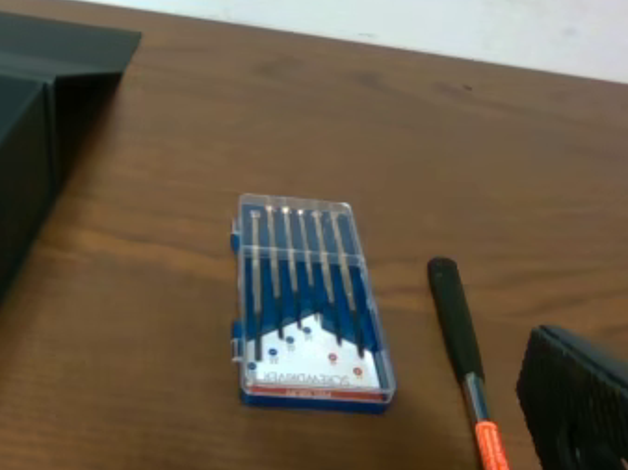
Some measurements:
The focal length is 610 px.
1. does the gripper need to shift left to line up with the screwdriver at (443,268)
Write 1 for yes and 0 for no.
0
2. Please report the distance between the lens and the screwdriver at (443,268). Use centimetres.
34.8 centimeters
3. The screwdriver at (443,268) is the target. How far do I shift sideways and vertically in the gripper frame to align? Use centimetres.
right 12.2 centimeters, down 13.3 centimeters
